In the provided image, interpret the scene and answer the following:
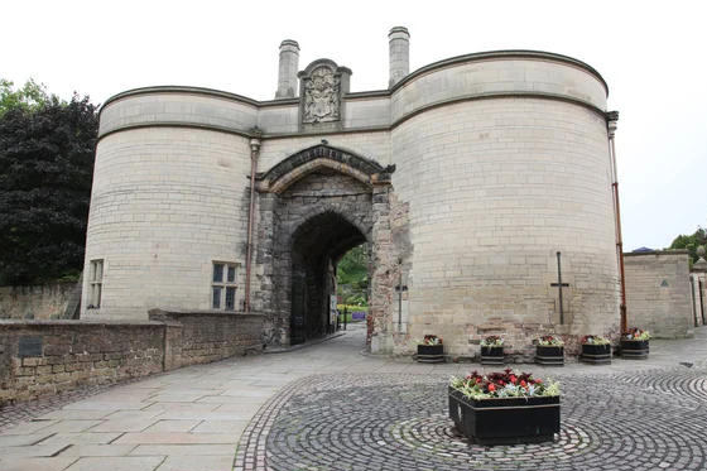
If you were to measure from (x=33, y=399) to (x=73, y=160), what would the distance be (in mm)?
16443

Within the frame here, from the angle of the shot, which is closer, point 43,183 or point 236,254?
point 236,254

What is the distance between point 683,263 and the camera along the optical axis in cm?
1759

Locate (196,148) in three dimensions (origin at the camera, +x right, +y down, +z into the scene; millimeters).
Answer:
(-4548, -2522, 14322)

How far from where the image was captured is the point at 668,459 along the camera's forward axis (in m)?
4.27

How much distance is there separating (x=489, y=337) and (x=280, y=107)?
9219 mm

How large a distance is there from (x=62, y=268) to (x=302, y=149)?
12091mm

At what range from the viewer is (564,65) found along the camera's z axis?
12.2 m

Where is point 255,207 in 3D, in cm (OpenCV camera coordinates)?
(-294, -84, 1489)

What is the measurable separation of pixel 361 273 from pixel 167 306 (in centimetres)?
3178

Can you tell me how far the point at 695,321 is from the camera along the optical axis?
2142 centimetres

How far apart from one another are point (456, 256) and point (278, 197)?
20.4 ft

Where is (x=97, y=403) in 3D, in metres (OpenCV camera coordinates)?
(-3.52, 2.31, 6.84)

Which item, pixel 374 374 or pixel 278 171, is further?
pixel 278 171

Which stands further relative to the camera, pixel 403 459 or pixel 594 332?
pixel 594 332

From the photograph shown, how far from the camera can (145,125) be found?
14.3 metres

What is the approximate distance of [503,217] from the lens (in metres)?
11.3

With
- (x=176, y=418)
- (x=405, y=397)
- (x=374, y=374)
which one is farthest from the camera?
(x=374, y=374)

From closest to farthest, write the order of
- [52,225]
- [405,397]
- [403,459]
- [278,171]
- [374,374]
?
1. [403,459]
2. [405,397]
3. [374,374]
4. [278,171]
5. [52,225]

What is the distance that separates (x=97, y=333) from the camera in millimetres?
8132

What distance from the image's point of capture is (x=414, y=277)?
12290mm

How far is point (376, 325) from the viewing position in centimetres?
1334

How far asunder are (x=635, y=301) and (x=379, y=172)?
36.8ft
